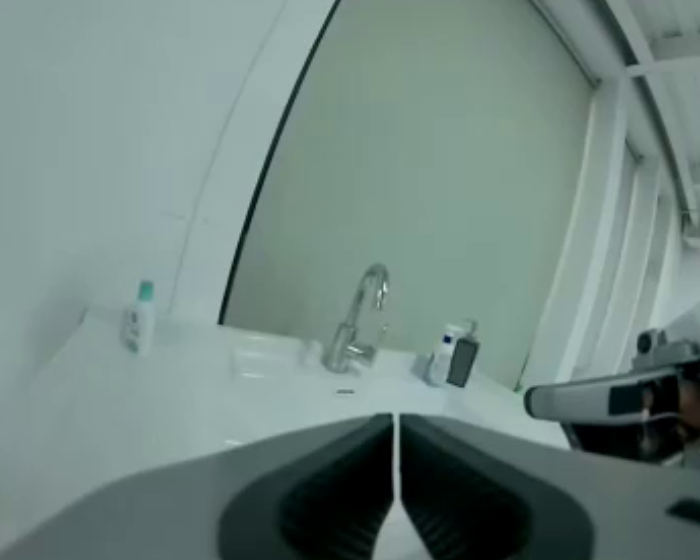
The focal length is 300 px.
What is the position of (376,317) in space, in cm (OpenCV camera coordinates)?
(8.4, 12.3, 99.3)

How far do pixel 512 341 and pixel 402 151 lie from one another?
1.08 m

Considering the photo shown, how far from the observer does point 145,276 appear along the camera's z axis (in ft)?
1.77

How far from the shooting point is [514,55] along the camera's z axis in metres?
1.01

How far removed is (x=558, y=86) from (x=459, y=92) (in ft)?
2.59

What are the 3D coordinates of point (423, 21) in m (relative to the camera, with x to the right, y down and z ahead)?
(0.219, -0.877, 0.819)

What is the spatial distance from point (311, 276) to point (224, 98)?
0.50 meters

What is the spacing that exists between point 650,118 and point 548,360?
6.570ft

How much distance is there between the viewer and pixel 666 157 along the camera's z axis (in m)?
1.68

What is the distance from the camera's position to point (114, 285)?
20.36 inches

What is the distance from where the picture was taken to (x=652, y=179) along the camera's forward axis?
1664mm

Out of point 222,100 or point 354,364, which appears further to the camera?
point 354,364

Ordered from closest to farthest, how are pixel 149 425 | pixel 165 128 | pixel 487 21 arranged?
1. pixel 149 425
2. pixel 165 128
3. pixel 487 21

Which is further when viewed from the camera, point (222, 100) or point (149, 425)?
point (222, 100)

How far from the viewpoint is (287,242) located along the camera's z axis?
824 mm

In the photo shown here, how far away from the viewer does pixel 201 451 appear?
0.34m

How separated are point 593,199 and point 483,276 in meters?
0.90

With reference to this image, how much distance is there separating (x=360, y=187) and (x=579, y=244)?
1.31 m

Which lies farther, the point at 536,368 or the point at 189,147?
the point at 536,368

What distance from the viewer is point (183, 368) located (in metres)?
0.49

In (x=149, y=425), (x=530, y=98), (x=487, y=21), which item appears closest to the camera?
(x=149, y=425)

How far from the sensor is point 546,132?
1193 millimetres

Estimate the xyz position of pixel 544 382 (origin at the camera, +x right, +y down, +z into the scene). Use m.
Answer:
(1.022, 0.568, 1.399)
